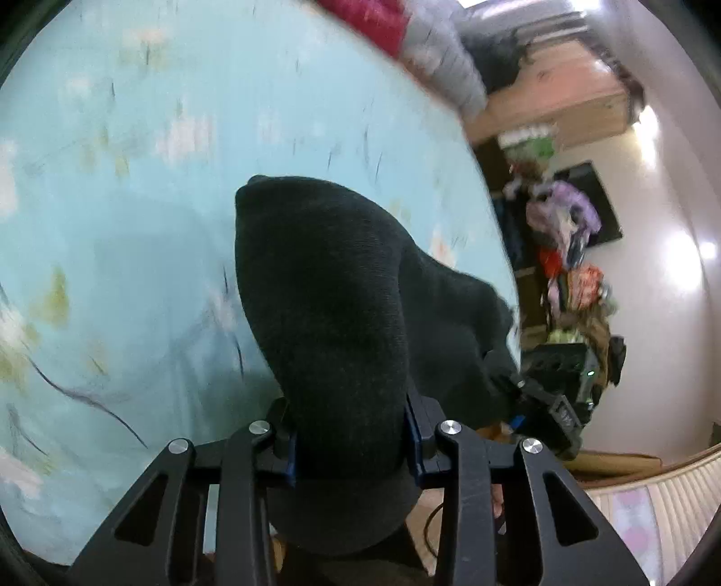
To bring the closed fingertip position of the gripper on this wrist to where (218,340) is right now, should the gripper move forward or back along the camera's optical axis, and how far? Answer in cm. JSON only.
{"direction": "forward", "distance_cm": 2.9}

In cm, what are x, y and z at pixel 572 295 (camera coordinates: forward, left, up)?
(141.4, -141.5, 4.1)

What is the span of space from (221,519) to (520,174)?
2.343 m

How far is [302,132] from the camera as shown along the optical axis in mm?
265

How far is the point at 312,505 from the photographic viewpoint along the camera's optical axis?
8.7cm

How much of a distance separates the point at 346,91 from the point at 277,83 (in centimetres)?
16.0

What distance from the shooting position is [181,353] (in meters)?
0.139

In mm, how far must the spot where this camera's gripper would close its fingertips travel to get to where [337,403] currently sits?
45

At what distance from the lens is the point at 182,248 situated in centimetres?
15.4

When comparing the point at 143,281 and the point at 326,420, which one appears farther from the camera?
the point at 143,281

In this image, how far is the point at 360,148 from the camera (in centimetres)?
34.1

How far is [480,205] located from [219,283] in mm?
785

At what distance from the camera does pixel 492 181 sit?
1.829 meters

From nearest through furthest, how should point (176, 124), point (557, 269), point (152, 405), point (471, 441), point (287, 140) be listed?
point (471, 441) < point (152, 405) < point (176, 124) < point (287, 140) < point (557, 269)

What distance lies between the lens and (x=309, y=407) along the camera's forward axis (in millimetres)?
85

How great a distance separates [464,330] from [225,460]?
0.191 meters

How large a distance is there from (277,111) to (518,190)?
6.404ft

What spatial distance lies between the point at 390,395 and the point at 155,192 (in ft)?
0.629

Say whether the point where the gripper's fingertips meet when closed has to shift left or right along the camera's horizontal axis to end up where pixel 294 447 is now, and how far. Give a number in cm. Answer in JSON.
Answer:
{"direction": "left", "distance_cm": 1.9}

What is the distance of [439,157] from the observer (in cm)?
60.1

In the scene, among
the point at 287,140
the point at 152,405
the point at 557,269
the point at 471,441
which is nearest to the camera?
the point at 471,441

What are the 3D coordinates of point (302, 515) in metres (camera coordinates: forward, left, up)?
(0.088, 0.022, -0.088)

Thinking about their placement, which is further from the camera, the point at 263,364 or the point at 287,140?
the point at 287,140

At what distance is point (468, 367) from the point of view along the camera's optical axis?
19.2 centimetres

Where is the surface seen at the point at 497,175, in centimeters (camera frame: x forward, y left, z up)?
(179.8, -109.6, 98.3)

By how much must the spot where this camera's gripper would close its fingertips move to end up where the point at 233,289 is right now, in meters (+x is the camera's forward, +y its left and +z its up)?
(0.046, 0.084, 0.043)

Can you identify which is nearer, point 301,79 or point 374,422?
point 374,422
